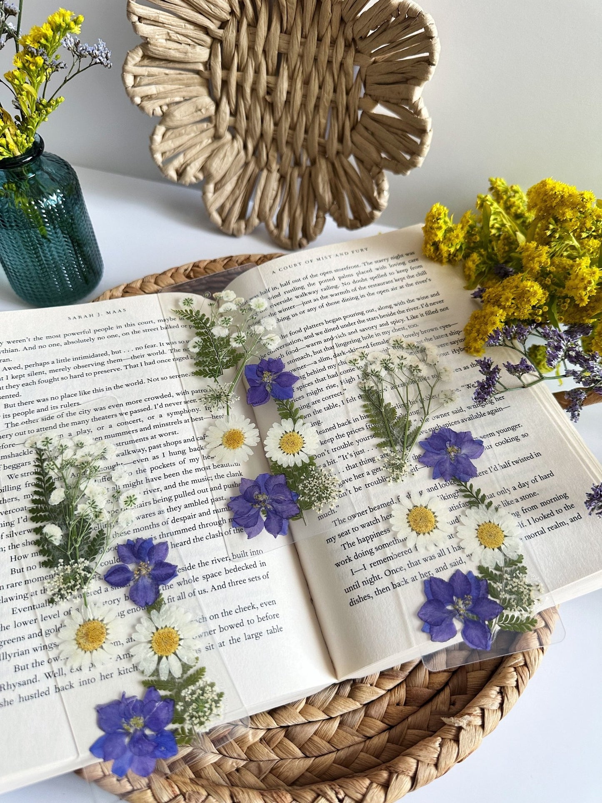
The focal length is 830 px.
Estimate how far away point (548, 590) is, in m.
0.332
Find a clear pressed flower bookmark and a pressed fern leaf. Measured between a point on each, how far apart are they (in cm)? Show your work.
Clear pressed flower bookmark: pixel (253, 418), depth ≈ 38.6 cm
Pressed fern leaf: pixel (209, 346), depth ≈ 39.3 cm
Gap across the image ≈ 4.0 cm
Depth gap = 39.3 − 38.6 = 0.7 cm
Distance = √(gap across the image² + depth gap²) = √(4.0² + 0.7²) = 4.1 cm
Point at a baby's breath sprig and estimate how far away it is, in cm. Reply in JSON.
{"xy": [77, 507], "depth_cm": 34.2}
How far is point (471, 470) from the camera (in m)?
0.357
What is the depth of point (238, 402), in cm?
38.4
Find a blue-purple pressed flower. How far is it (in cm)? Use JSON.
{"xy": [135, 733], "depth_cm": 30.7}
